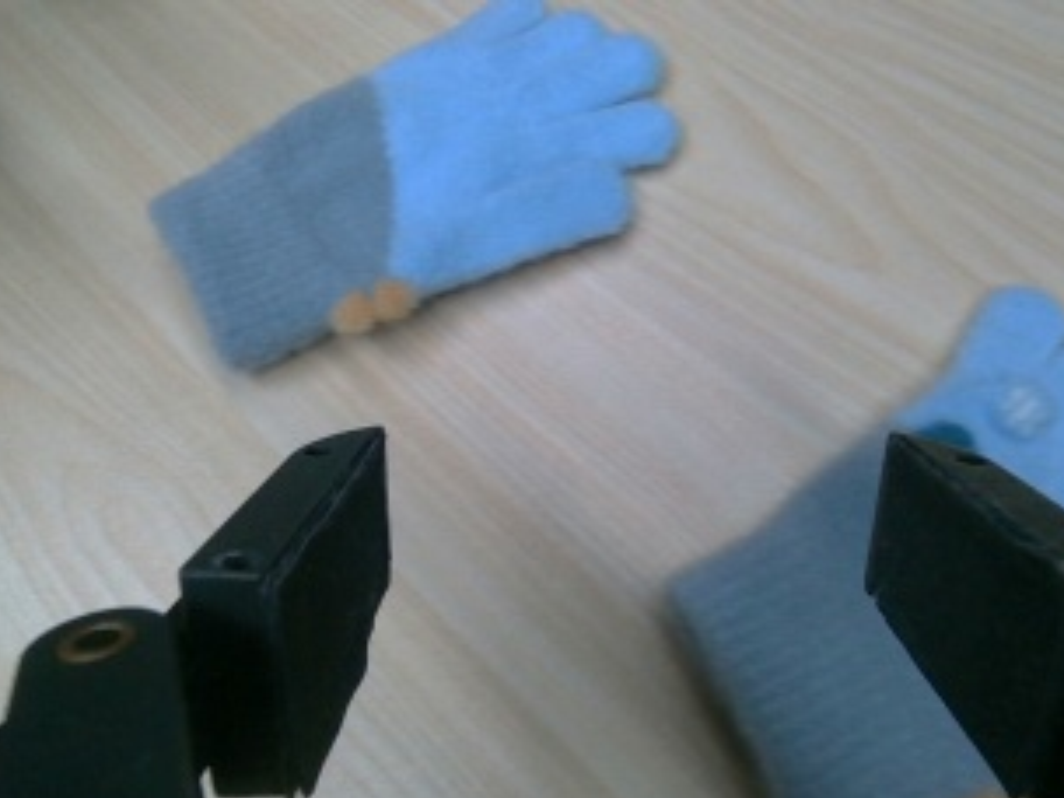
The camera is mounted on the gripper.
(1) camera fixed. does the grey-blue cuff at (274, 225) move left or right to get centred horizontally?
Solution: right
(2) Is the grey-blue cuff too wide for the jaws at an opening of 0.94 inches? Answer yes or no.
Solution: yes
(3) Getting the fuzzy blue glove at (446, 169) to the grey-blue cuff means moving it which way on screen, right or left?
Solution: left
